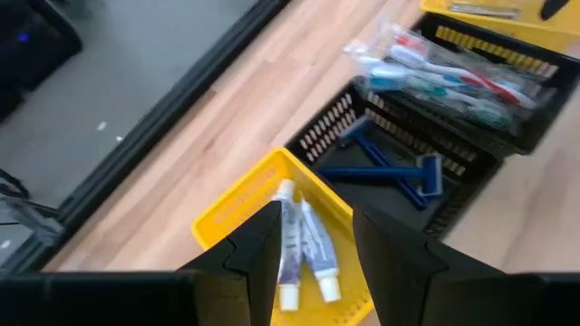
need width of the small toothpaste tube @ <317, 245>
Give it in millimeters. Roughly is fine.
approximately 25 mm
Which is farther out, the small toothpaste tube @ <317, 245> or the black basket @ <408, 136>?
the black basket
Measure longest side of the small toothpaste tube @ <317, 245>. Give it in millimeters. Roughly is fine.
approximately 89 mm
